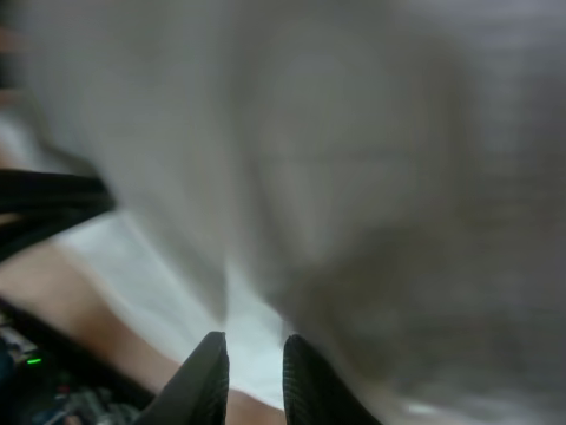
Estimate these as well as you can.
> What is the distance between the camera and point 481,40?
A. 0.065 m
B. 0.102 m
B.
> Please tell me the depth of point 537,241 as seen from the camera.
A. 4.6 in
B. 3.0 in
A.
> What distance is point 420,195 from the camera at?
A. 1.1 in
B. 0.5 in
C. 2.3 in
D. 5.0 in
D.
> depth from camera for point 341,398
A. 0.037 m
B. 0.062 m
B.
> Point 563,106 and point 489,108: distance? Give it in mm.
16 mm.
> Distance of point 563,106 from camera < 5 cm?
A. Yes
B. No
B.
